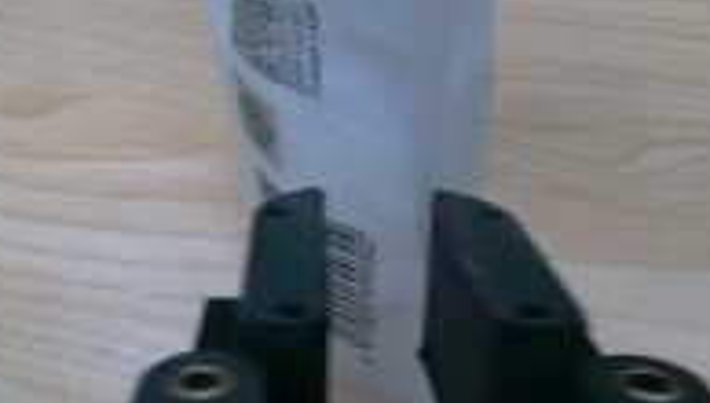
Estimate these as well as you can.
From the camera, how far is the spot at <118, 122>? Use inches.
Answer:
8.3 inches
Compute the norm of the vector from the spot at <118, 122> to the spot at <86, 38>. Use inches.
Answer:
1.7 inches
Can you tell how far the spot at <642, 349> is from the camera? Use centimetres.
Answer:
15.8 centimetres
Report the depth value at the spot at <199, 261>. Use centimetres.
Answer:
17.8 centimetres
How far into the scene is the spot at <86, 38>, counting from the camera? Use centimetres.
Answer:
23.9 centimetres
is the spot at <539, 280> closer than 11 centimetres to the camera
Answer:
yes
